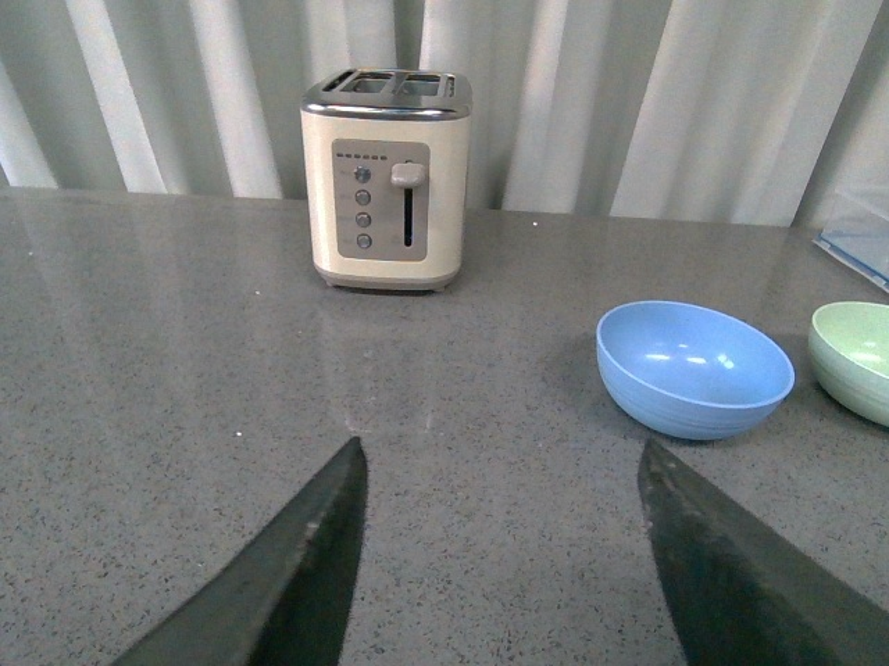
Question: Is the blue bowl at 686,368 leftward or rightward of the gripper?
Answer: Right.

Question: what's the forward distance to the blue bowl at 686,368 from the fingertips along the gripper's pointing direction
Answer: 292 millimeters.

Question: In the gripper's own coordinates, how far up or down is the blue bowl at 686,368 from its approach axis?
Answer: Down by 169 millimeters.

